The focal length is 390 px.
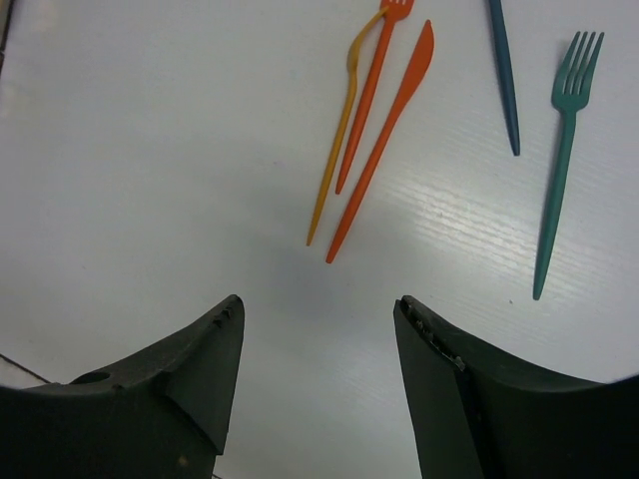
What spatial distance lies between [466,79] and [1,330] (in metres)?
0.45

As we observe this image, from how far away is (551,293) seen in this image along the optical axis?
0.27 metres

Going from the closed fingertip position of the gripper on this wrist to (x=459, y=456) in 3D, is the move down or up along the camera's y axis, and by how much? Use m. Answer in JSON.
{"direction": "down", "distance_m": 0.022}

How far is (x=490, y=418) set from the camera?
0.07 meters

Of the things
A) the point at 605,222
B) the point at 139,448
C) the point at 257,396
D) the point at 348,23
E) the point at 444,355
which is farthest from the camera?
the point at 257,396

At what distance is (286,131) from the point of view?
0.977ft

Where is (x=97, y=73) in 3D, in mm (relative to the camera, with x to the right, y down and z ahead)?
(-188, -140, 322)

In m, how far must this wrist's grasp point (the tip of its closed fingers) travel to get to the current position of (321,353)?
0.17

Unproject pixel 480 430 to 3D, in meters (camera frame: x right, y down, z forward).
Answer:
(0.029, 0.034, 0.071)

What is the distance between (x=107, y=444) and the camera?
57 millimetres

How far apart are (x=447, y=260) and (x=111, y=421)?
257mm

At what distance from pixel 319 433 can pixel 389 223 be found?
0.17 meters

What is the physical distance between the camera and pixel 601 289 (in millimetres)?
267

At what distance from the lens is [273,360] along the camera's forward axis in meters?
0.31

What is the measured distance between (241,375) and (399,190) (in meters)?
0.19

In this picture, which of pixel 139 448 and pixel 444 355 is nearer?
pixel 139 448

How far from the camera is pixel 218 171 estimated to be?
0.31 metres

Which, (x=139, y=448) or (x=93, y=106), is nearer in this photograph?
(x=139, y=448)

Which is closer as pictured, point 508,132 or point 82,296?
point 508,132

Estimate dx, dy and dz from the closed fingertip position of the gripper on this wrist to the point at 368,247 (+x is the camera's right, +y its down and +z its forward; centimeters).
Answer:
(3.5, -1.9, 14.4)

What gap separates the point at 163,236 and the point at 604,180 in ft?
1.08

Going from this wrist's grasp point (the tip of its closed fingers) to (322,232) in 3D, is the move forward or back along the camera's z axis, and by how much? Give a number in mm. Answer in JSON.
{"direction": "forward", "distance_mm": 149}

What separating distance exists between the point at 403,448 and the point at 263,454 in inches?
4.46

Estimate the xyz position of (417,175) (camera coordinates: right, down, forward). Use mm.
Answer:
(67, -48, 283)

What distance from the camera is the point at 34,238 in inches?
13.53

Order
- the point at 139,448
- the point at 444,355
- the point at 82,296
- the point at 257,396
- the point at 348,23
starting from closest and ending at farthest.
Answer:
the point at 139,448, the point at 444,355, the point at 348,23, the point at 257,396, the point at 82,296

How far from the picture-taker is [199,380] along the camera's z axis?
9.5 centimetres
